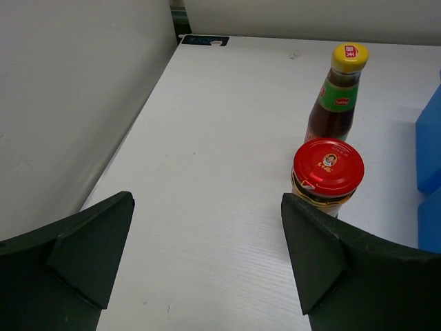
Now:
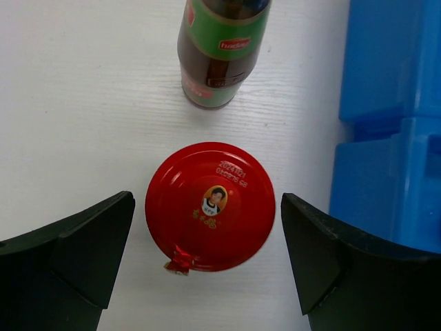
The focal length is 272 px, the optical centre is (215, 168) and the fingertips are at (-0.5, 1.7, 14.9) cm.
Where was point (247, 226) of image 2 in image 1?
[348, 173]
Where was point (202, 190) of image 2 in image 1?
[323, 155]
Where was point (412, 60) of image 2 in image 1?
out of view
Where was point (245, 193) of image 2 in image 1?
[346, 159]
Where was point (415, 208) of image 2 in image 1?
out of view
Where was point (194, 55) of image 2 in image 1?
[320, 116]
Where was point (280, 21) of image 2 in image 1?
[366, 131]
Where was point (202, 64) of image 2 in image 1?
[324, 120]
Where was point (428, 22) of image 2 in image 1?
out of view
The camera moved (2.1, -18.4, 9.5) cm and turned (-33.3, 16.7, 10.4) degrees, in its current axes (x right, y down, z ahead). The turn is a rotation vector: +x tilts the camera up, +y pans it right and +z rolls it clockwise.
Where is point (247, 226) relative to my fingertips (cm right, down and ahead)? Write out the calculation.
In image 1: (348, 173)
Lens distortion: small
With the camera's turn undone = (348, 173) rotated by (33.3, -16.7, -10.4) degrees = (257, -16)
Shift in y = -16 - 226 = -242 px
Pixels from centre = -16 - 168 = -184 px
Depth = (focal length · move down - pixels from centre · move ahead) / shift = (272 · (-18.4) - (-184) · 9.5) / (-242) = (-5004.8 - (-1748)) / (-242) = -3256.8 / (-242) = 13.5 cm
Right of the camera = (x - centre x) · depth / focal length = (247 - 215) · 13.5 / 272 = 1.6 cm
Down from the camera = (y - centre y) · depth / focal length = (226 - 168) · 13.5 / 272 = 2.9 cm
Offset = (right, down, depth) - fingertips = (1.6, 2.9, 13.5) - (-0.5, 1.7, 14.9) = (2.1, 1.2, -1.4) cm
Would the fingertips close on that exact spot? maybe
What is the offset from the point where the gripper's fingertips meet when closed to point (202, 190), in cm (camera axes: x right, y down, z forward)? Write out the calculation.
In image 1: (323, 155)
Lens distortion: small
With the camera's turn undone = (323, 155) rotated by (33.3, -16.7, -10.4) degrees = (231, -39)
Shift in y = -39 - 190 = -229 px
Pixels from centre = -39 - 168 = -207 px
Depth = (focal length · move down - pixels from centre · move ahead) / shift = (272 · (-18.4) - (-207) · 9.5) / (-229) = (-5004.8 - (-1966.5)) / (-229) = -3038.3 / (-229) = 13.3 cm
Right of the camera = (x - centre x) · depth / focal length = (202 - 215) · 13.3 / 272 = -0.6 cm
Down from the camera = (y - centre y) · depth / focal length = (190 - 168) · 13.3 / 272 = 1.1 cm
Offset = (right, down, depth) - fingertips = (-0.6, 1.1, 13.3) - (-0.5, 1.7, 14.9) = (-0.1, -0.6, -1.6) cm
Would the fingertips close on that exact spot? maybe
